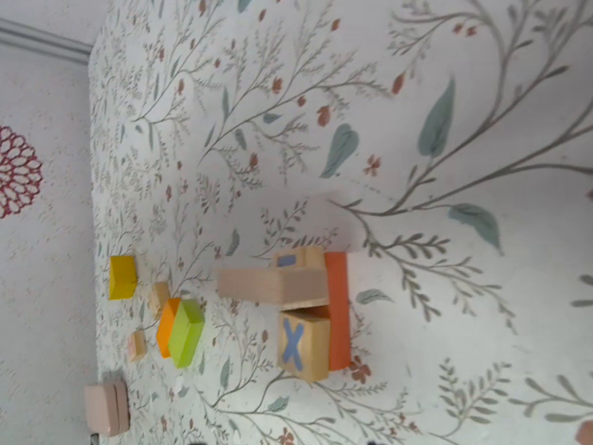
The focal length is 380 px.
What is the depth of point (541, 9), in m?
0.138
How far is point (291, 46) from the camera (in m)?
0.251
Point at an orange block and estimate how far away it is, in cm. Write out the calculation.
Location: (174, 301)
Edge pixels: (161, 356), (172, 298)
Size in pixels = sqrt((172 - 161)**2 + (356 - 298)**2) = 59 px
True size ~ 6.4 cm
Depth = focal length * true size / size in pixels = 380 * 6.4 / 59 = 41.2 cm
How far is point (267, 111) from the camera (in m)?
0.274
